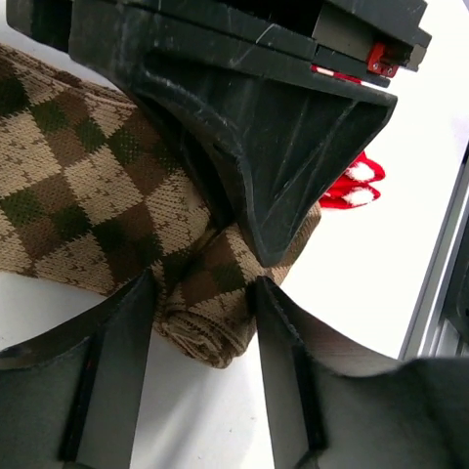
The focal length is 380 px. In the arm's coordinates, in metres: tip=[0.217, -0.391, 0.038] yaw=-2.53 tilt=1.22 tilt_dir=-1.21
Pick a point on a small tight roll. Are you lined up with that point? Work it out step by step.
Small tight roll: at (206, 327)
Where the gripper would land, going straight down: (204, 282)
Gap right in the image: about 0.000 m
Gap up in the image: about -0.017 m
Image right, in the arm's axes = (cos(yaw), sin(yaw)) = (cos(-2.53), sin(-2.53)) = (-0.819, -0.574)
Image up, in the arm's axes = (-sin(yaw), cos(yaw)) = (0.574, -0.819)
Move = gap right * image right + gap up * image up = 0.000 * (-0.819, -0.574) + (-0.017) * (0.574, -0.819) = (-0.010, 0.014) m
Goal = tip + move = (0.217, -0.391) + (-0.010, 0.014) = (0.207, -0.377) m
Distance to move = sqrt((-0.010)^2 + 0.014^2) = 0.017 m
Lined up (within 0.02 m)? 0.017 < 0.02, so yes
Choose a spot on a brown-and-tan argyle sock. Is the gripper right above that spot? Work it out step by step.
Brown-and-tan argyle sock: at (55, 176)
Where the gripper would land, going straight down: (204, 282)
Gap right in the image: about -0.057 m
Gap up in the image: about 0.036 m
Image right, in the arm's axes = (cos(yaw), sin(yaw)) = (cos(-2.53), sin(-2.53)) = (-0.819, -0.574)
Image up, in the arm's axes = (-sin(yaw), cos(yaw)) = (0.574, -0.819)
Move = gap right * image right + gap up * image up = -0.057 * (-0.819, -0.574) + 0.036 * (0.574, -0.819) = (0.067, 0.003) m
Goal = tip + move = (0.217, -0.391) + (0.067, 0.003) = (0.284, -0.388) m
Distance to move = sqrt(0.067^2 + 0.003^2) = 0.067 m
Lined up (within 0.02 m)? 0.067 >= 0.02, so no
